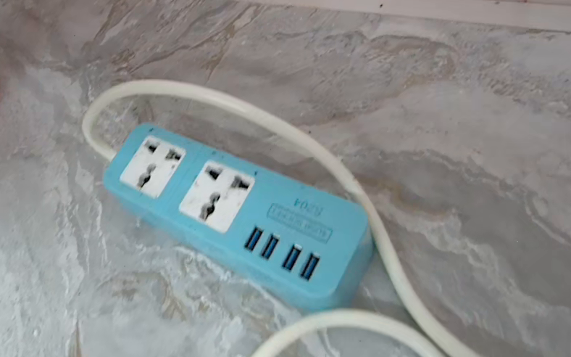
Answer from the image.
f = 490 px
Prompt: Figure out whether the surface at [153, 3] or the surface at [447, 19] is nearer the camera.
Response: surface at [447, 19]

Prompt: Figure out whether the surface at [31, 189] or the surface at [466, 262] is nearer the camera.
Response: surface at [466, 262]

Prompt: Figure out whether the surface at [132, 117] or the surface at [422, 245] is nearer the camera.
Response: surface at [422, 245]

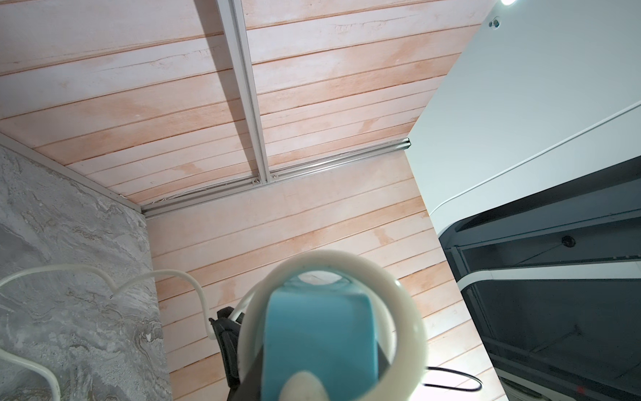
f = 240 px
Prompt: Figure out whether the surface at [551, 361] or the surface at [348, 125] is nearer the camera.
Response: surface at [348, 125]

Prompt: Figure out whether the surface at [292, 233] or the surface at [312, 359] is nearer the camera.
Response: surface at [312, 359]

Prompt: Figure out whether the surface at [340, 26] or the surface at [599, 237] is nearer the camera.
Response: surface at [340, 26]

